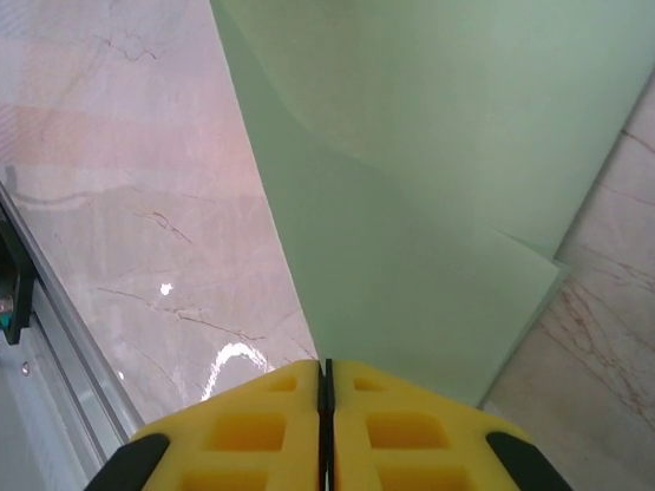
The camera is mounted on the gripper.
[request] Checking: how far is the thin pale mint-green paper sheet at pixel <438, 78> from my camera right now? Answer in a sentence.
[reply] The thin pale mint-green paper sheet at pixel <438, 78> sits about 10.1 cm away.
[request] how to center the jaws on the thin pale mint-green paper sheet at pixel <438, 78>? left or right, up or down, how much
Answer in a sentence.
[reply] Move the gripper 2.4 cm right and 5.3 cm up.
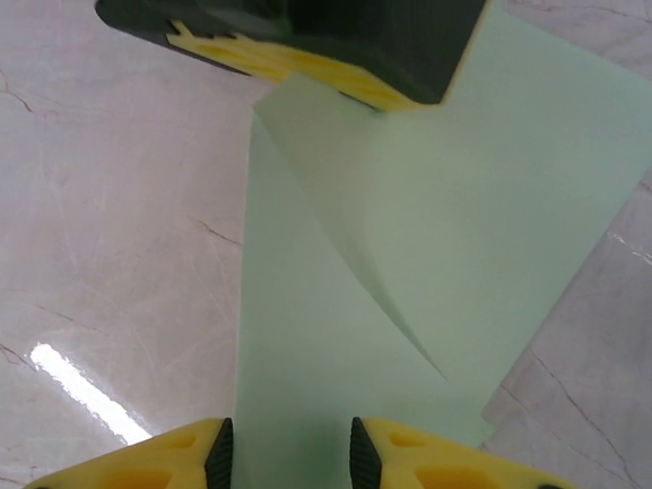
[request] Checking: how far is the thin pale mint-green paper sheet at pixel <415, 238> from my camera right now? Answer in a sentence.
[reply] The thin pale mint-green paper sheet at pixel <415, 238> sits about 12.2 cm away.
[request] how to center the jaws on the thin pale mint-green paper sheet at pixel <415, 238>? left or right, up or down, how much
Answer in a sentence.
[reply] Move the gripper 3.4 cm right and 2.7 cm up.
